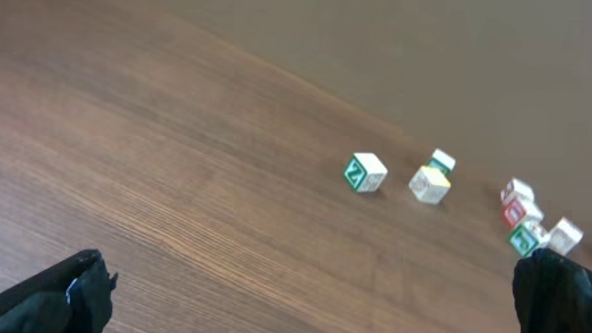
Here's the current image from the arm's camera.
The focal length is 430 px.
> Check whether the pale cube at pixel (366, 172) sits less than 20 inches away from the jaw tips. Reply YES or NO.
YES.
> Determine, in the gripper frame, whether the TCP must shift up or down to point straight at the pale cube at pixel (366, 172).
Down.
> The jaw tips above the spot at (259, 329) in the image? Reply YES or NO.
YES.
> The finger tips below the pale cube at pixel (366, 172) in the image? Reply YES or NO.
YES.
